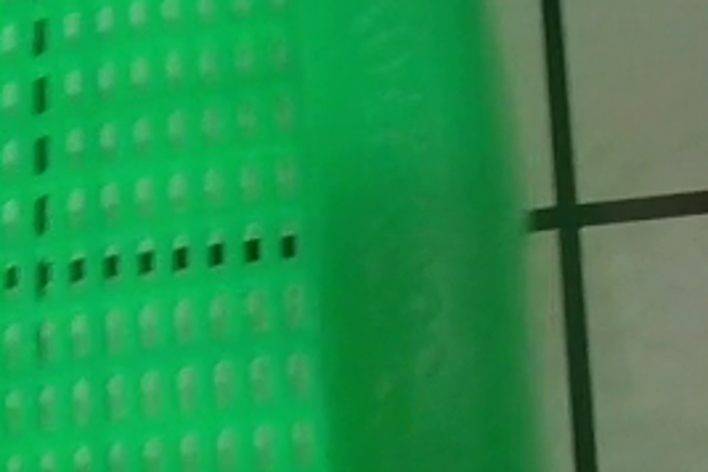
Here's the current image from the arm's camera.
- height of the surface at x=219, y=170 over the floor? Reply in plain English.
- It's 0.0 in up.
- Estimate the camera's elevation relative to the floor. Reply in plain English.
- The camera is at 6.6 in.
